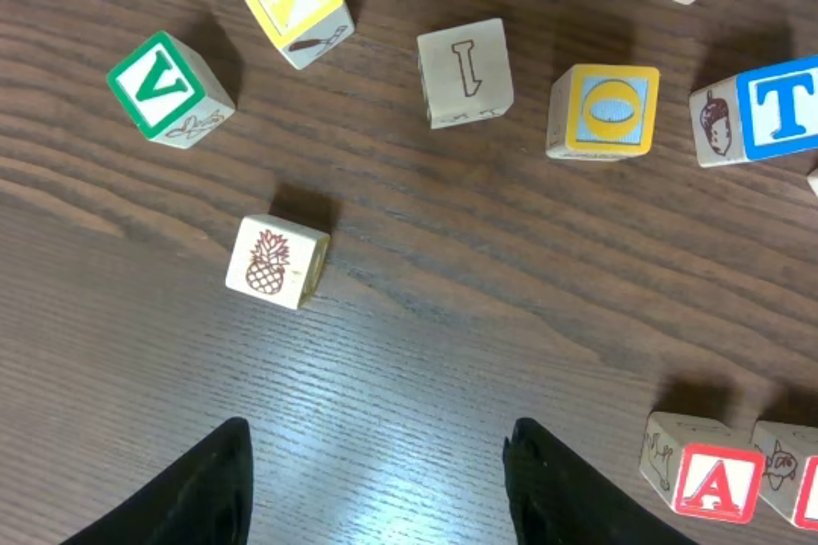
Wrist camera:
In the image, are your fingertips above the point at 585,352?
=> no
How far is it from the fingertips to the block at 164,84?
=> 158 millimeters
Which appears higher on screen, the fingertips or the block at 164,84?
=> the block at 164,84
